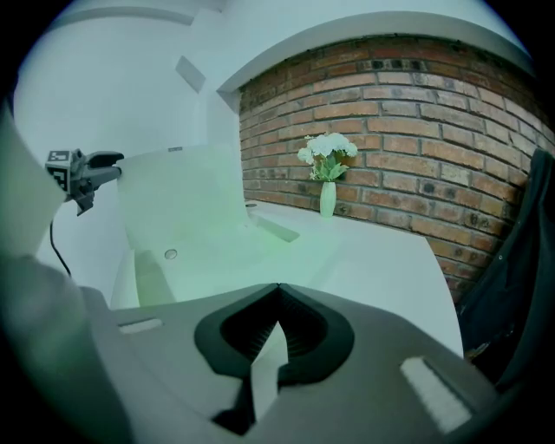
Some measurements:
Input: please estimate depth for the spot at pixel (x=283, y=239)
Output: 316mm.
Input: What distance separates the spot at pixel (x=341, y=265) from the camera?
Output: 224mm.
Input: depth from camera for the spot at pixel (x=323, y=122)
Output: 396mm.
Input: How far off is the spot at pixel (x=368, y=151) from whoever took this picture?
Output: 337mm.
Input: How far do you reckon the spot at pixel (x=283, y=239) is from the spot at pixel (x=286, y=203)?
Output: 322mm.
